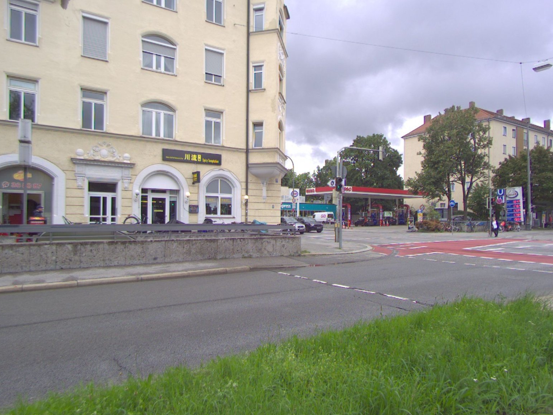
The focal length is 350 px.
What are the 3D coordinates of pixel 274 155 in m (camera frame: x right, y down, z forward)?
(-0.17, -3.06, 21.53)

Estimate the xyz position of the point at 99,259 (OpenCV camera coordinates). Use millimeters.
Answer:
(-4968, 1401, 9556)

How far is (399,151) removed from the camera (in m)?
78.4

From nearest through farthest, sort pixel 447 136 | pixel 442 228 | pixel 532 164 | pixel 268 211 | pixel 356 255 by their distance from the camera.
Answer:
pixel 356 255
pixel 268 211
pixel 442 228
pixel 447 136
pixel 532 164

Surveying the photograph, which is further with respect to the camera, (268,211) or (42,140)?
(268,211)

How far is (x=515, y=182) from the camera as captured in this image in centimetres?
4731

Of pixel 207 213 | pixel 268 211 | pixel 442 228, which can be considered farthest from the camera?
pixel 442 228

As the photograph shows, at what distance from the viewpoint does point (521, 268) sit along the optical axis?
10569 millimetres

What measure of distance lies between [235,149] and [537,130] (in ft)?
221

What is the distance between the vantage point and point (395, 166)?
77.2 meters

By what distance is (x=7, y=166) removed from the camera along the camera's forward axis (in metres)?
15.2

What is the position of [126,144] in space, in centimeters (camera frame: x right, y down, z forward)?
(-781, -315, 1779)

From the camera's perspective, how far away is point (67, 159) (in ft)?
53.4

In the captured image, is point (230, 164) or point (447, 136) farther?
point (447, 136)

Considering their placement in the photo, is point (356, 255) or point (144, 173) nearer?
point (356, 255)

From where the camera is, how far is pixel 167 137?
1885 centimetres

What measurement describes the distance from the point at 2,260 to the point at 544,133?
83.0m

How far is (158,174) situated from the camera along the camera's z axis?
62.3ft

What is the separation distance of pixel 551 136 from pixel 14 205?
278 ft

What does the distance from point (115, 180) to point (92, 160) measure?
1.49 m

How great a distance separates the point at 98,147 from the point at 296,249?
36.7ft

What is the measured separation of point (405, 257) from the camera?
44.8 feet

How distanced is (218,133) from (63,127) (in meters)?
8.40
